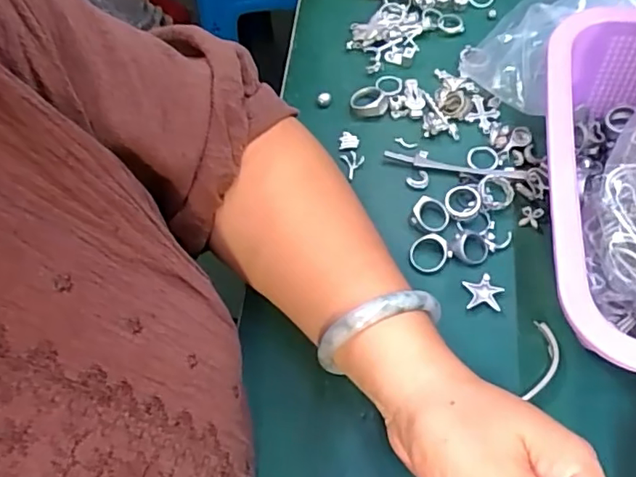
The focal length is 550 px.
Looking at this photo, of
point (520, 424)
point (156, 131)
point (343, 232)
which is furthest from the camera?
point (343, 232)

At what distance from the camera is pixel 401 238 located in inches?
14.08

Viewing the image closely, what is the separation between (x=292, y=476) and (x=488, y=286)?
0.527 feet

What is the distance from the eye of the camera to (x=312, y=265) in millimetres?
278

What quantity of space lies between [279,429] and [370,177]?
17.8 cm

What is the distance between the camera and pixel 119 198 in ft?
0.734

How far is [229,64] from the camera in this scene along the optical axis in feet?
0.954

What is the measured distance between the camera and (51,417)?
18.7 cm

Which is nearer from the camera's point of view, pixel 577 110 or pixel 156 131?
pixel 156 131

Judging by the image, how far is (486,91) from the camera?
40.0cm

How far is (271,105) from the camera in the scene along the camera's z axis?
1.060 feet

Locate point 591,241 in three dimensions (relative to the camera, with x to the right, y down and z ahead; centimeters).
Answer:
(14.9, 0.1, 29.7)

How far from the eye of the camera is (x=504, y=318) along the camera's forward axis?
33.1 cm

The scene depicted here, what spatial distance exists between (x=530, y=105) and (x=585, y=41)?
0.055 metres

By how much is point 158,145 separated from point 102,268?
2.59 inches

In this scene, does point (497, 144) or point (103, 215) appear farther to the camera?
point (497, 144)

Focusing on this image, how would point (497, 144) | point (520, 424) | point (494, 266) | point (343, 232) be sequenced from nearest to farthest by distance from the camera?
point (520, 424), point (343, 232), point (494, 266), point (497, 144)

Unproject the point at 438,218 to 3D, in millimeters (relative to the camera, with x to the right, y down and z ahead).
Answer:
(80, -13, 362)

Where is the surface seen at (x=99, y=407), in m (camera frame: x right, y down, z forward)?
(-0.079, 0.061, 0.198)

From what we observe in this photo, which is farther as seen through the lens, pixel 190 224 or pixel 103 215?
pixel 190 224

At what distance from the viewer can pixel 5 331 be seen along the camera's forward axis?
18.3 cm

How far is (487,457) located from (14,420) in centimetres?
17.1

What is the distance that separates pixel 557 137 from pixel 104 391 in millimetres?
255
